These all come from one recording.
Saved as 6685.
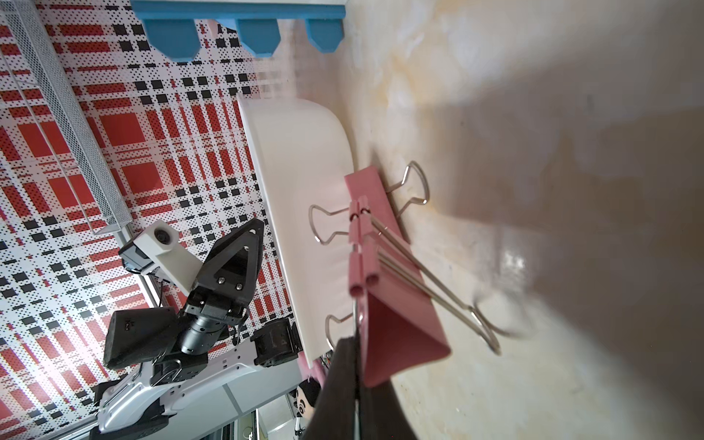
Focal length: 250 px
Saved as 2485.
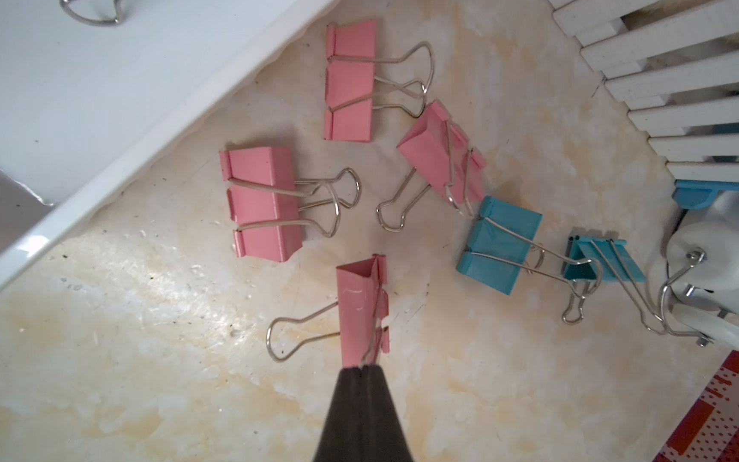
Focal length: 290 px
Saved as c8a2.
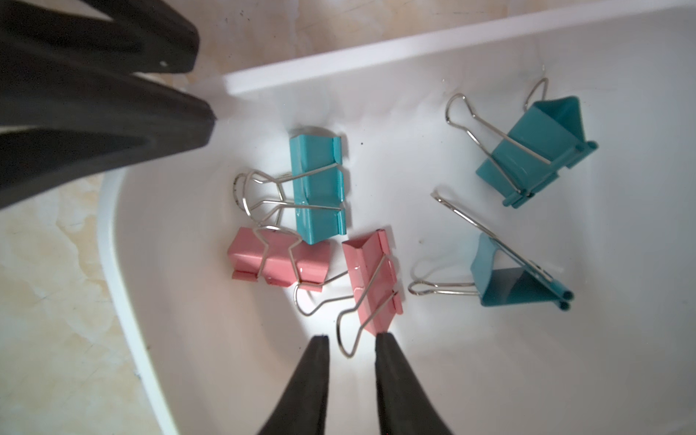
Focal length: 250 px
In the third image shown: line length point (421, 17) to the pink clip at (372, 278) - 139 mm.
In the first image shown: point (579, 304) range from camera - 68 mm.
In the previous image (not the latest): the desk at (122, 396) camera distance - 149 mm.
